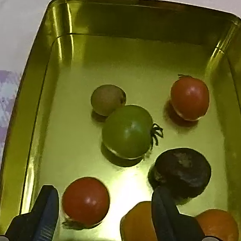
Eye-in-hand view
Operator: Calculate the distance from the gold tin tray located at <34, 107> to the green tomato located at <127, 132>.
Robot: Approximately 7.4 cm.
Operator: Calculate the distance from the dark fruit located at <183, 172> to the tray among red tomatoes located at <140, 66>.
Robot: Approximately 11.0 cm.
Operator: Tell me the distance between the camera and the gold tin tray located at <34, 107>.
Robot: Approximately 19.3 cm.
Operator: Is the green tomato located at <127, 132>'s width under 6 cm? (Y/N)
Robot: Y.
